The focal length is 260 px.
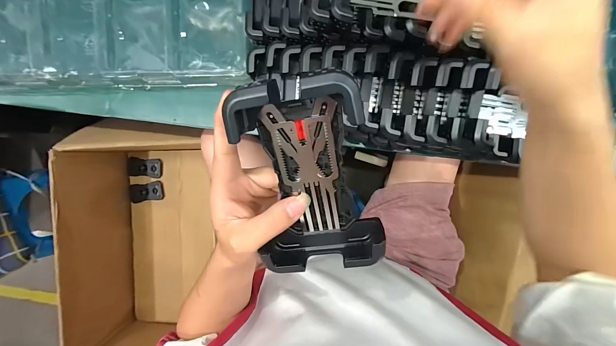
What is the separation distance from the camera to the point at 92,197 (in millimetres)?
727

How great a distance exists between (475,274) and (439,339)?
442 millimetres

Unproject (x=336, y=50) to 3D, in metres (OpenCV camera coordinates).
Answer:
(0.032, -0.136, 0.295)

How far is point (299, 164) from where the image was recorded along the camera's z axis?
19.9cm

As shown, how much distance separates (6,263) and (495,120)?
1.286 m

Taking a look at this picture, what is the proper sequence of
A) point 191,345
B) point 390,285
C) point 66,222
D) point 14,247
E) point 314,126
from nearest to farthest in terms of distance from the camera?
point 314,126
point 191,345
point 390,285
point 66,222
point 14,247

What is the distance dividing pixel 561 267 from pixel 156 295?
104.9 cm

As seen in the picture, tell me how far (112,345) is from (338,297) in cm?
84.7

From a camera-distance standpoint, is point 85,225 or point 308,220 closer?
point 308,220

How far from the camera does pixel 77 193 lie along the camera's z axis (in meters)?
0.679

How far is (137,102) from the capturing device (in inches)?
17.03

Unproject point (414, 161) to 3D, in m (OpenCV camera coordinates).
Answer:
(0.195, -0.020, 0.482)

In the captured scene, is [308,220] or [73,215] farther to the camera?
[73,215]

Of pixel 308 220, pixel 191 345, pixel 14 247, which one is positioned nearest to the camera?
pixel 308 220

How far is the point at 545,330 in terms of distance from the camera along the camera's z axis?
0.817ft

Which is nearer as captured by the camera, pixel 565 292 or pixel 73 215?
pixel 565 292

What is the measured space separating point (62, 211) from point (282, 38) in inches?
27.77

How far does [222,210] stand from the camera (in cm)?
21.0

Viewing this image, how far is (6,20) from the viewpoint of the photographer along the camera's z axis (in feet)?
1.387

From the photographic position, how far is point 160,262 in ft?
2.923

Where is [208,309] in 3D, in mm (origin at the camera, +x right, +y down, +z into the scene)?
(-119, 164, 318)

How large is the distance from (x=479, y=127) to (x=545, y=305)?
186 mm

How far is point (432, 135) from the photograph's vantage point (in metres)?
0.295
